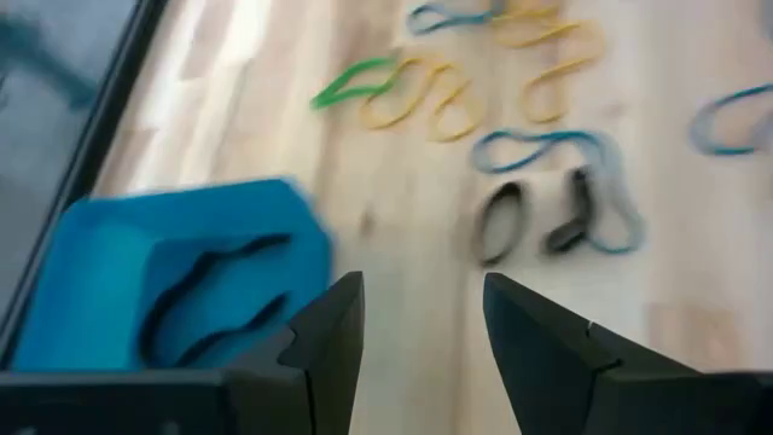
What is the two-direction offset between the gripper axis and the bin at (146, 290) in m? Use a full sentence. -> For the TCP to aim directly at the bin at (146, 290), the required in-plane correction is 0.203 metres to the left and 0.101 metres down.
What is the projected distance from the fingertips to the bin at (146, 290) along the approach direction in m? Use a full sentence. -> Along the gripper's pointing direction, the bin at (146, 290) lies ahead of the fingertips by 0.172 metres.
